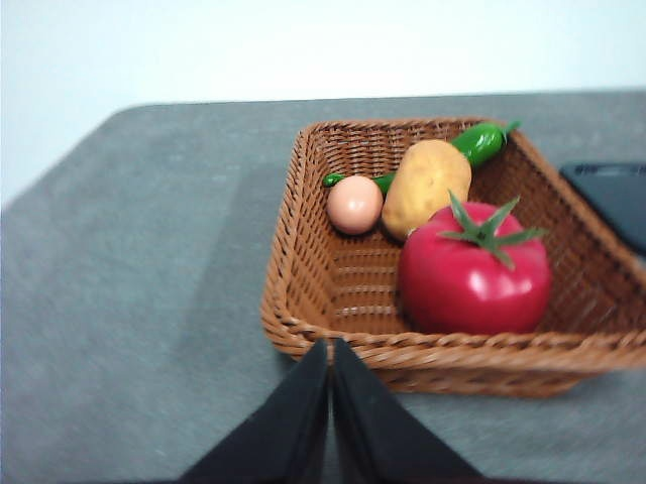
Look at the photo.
As the camera sees it, getting the orange-brown rounded fruit at (425, 187) to the green pepper at (477, 142) takes a move of 5.9 cm right, 4.6 cm up and 7.3 cm forward.
To reach the small pale pink fruit at (354, 205), the green pepper at (477, 142) would have to move horizontally in the image, toward the left.
